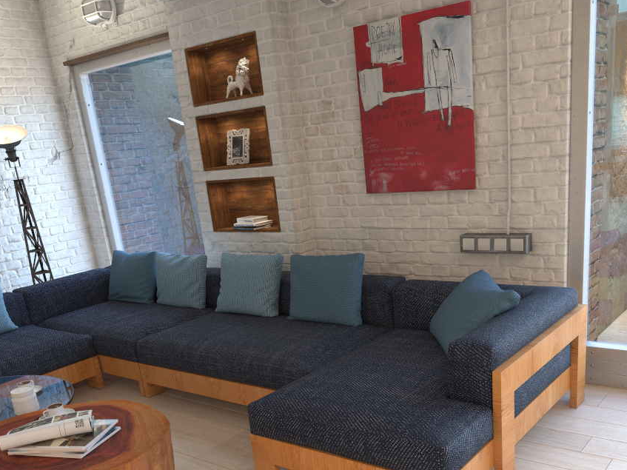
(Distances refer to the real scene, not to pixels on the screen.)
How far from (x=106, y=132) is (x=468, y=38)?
3555mm

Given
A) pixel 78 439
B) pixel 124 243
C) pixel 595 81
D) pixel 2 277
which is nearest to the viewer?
pixel 78 439

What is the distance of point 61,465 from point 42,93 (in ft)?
15.0

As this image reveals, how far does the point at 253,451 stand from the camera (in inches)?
112

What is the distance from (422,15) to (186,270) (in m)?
2.24

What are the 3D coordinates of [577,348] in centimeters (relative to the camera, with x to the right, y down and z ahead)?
(134, 56, 319)

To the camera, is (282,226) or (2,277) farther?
(2,277)

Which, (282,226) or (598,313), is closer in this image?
(598,313)

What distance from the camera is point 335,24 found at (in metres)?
4.21

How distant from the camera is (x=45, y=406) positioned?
2.98 m

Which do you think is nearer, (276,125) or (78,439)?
(78,439)

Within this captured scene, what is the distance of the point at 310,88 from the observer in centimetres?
441

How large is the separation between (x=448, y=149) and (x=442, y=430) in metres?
1.95

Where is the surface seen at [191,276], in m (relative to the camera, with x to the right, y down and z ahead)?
(-0.86, 0.30, 4.64)

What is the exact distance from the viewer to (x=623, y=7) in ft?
10.8

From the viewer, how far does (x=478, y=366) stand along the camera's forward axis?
8.19ft

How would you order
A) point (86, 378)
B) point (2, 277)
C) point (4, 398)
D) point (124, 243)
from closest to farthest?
point (4, 398) → point (86, 378) → point (2, 277) → point (124, 243)

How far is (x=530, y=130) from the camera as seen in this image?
353 centimetres

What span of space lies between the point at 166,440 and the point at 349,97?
2.54m

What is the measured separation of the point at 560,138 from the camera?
3.44 m

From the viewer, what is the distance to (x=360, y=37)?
13.4 feet

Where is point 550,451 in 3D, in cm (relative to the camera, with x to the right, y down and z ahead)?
(110, 98, 282)

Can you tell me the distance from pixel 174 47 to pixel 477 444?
3.63 m
